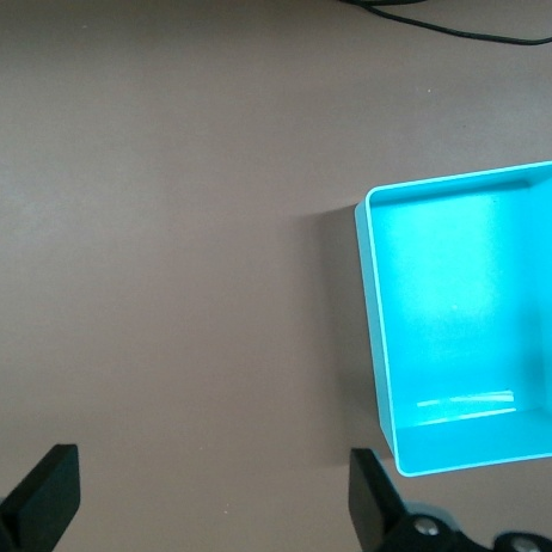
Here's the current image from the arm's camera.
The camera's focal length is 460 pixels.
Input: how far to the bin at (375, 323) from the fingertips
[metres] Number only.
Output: 0.411
